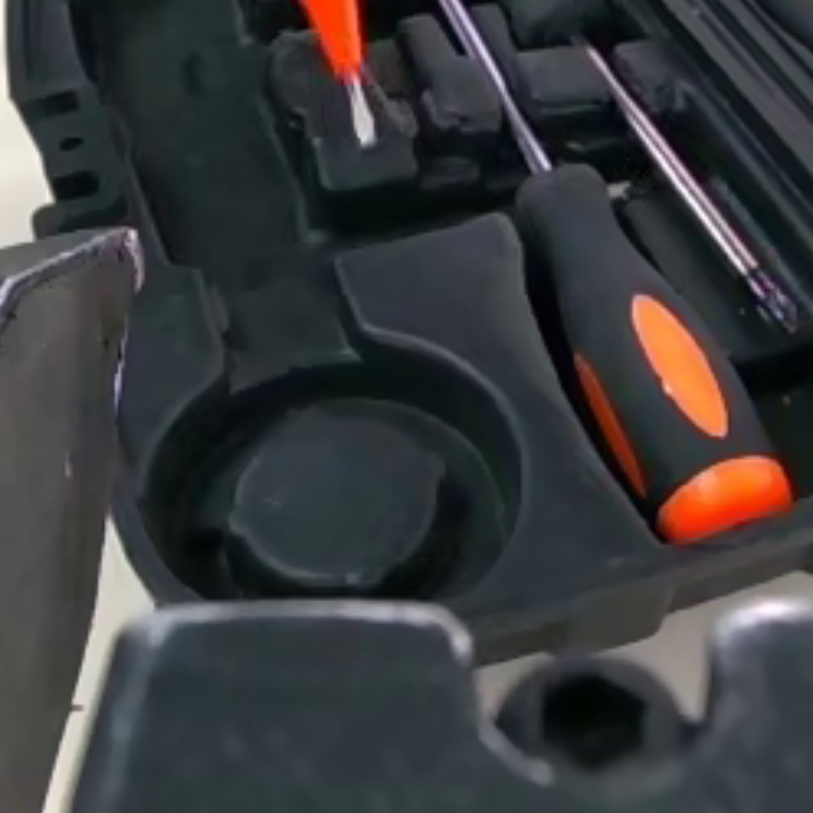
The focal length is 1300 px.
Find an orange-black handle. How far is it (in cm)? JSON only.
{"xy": [667, 398], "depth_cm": 21.4}
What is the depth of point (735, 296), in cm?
24.3
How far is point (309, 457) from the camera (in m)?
0.214
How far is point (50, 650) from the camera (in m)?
0.075
